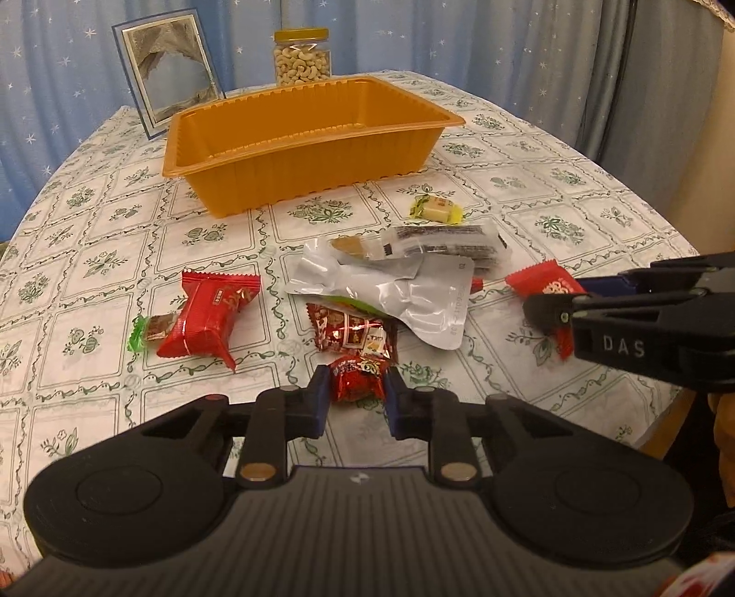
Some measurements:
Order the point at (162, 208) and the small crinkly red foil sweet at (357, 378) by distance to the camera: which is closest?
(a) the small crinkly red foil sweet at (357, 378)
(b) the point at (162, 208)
(a) the small crinkly red foil sweet at (357, 378)
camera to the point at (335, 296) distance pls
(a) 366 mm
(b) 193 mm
(b) 193 mm
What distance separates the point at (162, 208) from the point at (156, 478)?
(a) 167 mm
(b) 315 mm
(b) 315 mm
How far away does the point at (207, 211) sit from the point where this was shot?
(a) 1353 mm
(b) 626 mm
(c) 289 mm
(c) 289 mm
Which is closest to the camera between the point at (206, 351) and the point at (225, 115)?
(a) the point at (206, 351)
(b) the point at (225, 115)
(a) the point at (206, 351)
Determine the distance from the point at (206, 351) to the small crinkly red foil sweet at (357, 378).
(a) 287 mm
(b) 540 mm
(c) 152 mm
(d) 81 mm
(d) 81 mm
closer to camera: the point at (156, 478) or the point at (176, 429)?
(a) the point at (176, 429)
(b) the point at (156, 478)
(b) the point at (156, 478)
